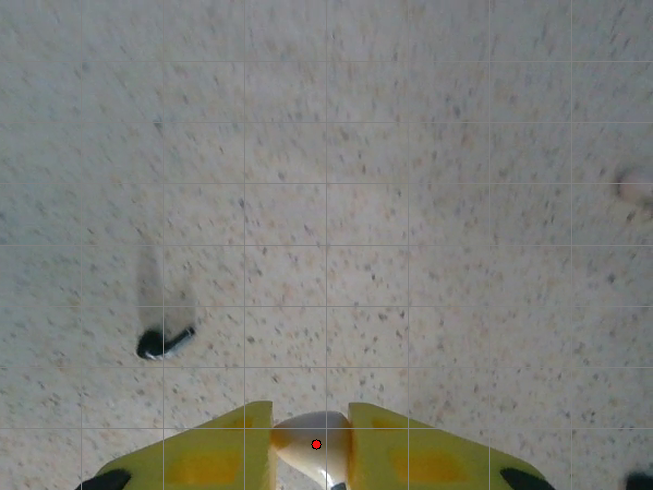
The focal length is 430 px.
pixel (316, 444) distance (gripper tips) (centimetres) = 1.2
